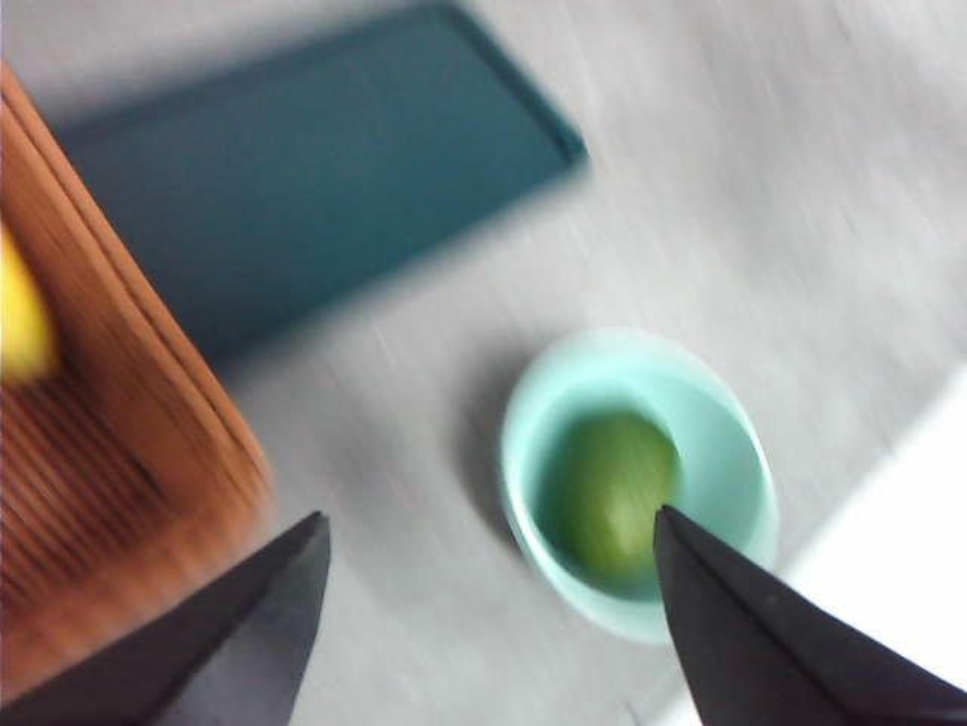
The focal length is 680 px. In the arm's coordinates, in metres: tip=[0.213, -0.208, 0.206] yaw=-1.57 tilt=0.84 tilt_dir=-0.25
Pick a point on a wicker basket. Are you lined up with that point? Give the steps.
Wicker basket: at (136, 495)
Spot straight below the gripper: (381, 626)
Gap right in the image ≈ -0.101 m
Gap up in the image ≈ 0.046 m
Image right, in the arm's axes = (cos(yaw), sin(yaw)) = (cos(-1.57), sin(-1.57)) = (0.001, -1.000)
Image up, in the arm's axes = (-sin(yaw), cos(yaw)) = (1.000, 0.001)
Move = gap right × image right + gap up × image up = -0.101 × (0.001, -1.000) + 0.046 × (1.000, 0.001) = (0.046, 0.101) m
New position = tip + move = (0.213, -0.208) + (0.046, 0.101) = (0.259, -0.107) m
Distance to move = √(0.046² + 0.101²) = 0.111 m
Lined up (within 0.02 m)? 0.111 ≥ 0.02, so no
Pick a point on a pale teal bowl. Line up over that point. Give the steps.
Pale teal bowl: at (602, 369)
Spot straight below the gripper: (381, 626)
Gap right in the image ≈ 0.089 m
Gap up in the image ≈ 0.109 m
Image right, in the arm's axes = (cos(yaw), sin(yaw)) = (cos(-1.57), sin(-1.57)) = (0.001, -1.000)
Image up, in the arm's axes = (-sin(yaw), cos(yaw)) = (1.000, 0.001)
Move = gap right × image right + gap up × image up = 0.089 × (0.001, -1.000) + 0.109 × (1.000, 0.001) = (0.109, -0.089) m
New position = tip + move = (0.213, -0.208) + (0.109, -0.089) = (0.322, -0.297) m
Distance to move = √(0.109² + (-0.089)²) = 0.141 m
Already lined up (within 0.02 m)? 0.141 ≥ 0.02, so no
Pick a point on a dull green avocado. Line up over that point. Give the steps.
Dull green avocado: at (612, 472)
Spot straight below the gripper: (381, 626)
Gap right in the image ≈ 0.085 m
Gap up in the image ≈ 0.057 m
Image right, in the arm's axes = (cos(yaw), sin(yaw)) = (cos(-1.57), sin(-1.57)) = (0.001, -1.000)
Image up, in the arm's axes = (-sin(yaw), cos(yaw)) = (1.000, 0.001)
Move = gap right × image right + gap up × image up = 0.085 × (0.001, -1.000) + 0.057 × (1.000, 0.001) = (0.057, -0.085) m
New position = tip + move = (0.213, -0.208) + (0.057, -0.085) = (0.270, -0.293) m
Distance to move = √(0.057² + (-0.085)²) = 0.102 m
Already lined up (within 0.02 m)? 0.102 ≥ 0.02, so no
